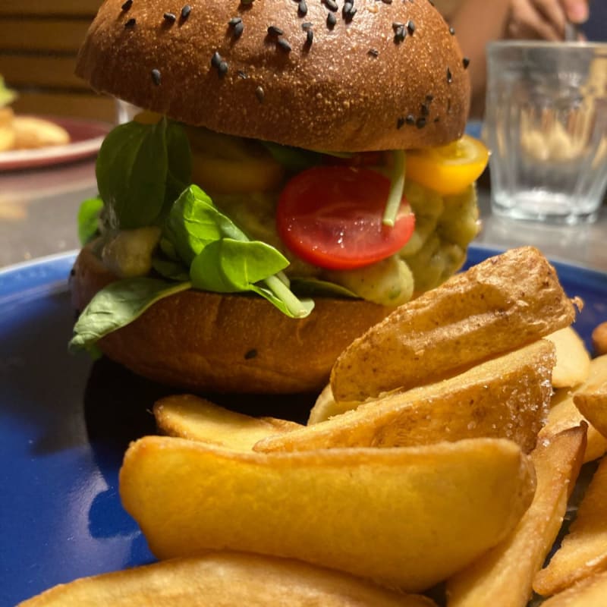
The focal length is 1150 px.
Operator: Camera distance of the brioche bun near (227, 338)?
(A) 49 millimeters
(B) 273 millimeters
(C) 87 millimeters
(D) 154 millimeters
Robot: B
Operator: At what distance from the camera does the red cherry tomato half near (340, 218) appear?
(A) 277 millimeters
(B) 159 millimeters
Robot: A
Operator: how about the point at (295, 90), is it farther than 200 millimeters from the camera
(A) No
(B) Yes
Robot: B
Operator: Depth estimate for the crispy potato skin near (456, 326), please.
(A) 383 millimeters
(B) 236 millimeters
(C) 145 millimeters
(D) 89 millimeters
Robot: B
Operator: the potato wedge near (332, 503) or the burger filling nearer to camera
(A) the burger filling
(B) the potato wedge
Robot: B
